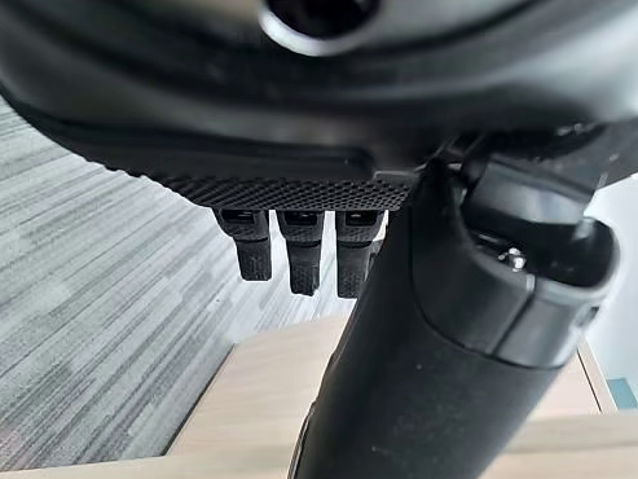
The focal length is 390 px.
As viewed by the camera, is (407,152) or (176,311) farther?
(176,311)

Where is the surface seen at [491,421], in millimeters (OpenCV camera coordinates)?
(29, 30, 62)

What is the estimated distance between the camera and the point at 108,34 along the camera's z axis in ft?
0.163

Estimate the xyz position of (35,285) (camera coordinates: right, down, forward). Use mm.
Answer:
(-506, 84, 725)

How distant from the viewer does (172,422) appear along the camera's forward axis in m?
0.851

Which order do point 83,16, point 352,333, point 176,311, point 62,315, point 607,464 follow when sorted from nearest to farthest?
point 83,16
point 352,333
point 607,464
point 62,315
point 176,311

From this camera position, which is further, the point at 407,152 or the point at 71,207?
the point at 71,207

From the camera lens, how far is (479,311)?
55mm

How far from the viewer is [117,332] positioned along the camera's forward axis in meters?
0.813

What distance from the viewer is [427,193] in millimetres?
59

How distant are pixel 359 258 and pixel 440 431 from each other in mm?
96

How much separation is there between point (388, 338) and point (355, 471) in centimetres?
3.1

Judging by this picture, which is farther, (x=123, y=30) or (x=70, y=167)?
(x=70, y=167)

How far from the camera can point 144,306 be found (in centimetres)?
88.6

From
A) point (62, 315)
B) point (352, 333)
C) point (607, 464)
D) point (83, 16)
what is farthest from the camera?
point (62, 315)

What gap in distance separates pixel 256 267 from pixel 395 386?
11.9 centimetres

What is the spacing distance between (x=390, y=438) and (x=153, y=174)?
0.063m

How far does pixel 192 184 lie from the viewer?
84mm

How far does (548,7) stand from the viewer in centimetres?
4.4

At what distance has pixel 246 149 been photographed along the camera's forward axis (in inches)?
2.47

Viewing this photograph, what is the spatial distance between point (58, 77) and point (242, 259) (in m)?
0.119

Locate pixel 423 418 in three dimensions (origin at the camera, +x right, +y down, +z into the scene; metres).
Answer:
(0.018, 0.030, 0.063)
